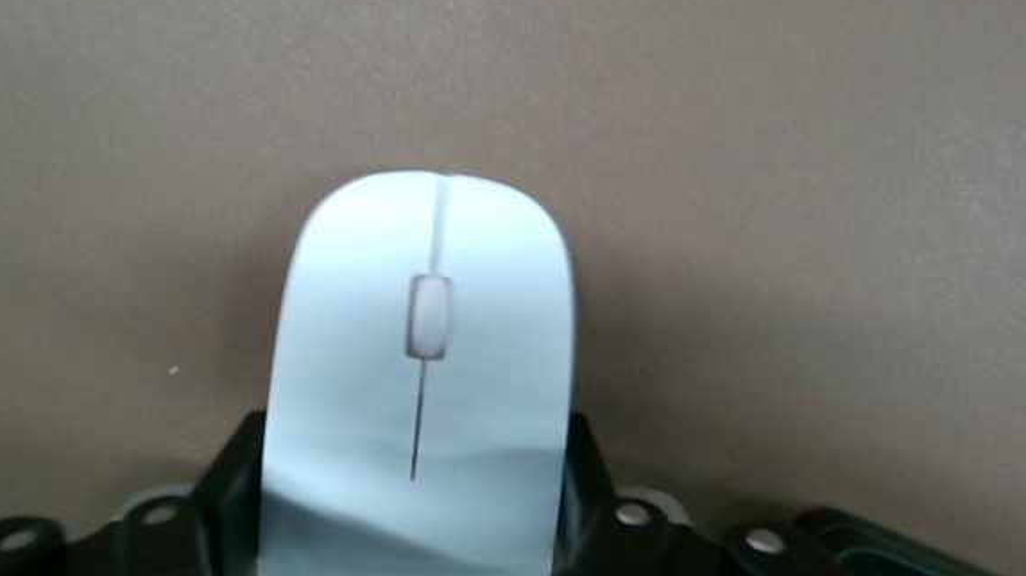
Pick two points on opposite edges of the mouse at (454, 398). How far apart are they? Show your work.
Real size ~ 5.6 cm
Opposite edges: (271, 381), (568, 409)
Size in pixels = sqrt((568 - 271)**2 + (409 - 381)**2) = 298 px
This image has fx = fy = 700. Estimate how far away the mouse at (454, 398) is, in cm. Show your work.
Distance from the camera = focal length * real size / size in pixels = 700 * 5.6 / 298 = 13.2 cm
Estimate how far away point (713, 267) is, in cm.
15.3
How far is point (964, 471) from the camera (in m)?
0.156
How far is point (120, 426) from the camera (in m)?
0.156
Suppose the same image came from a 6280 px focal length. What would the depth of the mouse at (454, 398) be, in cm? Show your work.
Distance from the camera = focal length * real size / size in pixels = 6280 * 5.6 / 298 = 118.0 cm
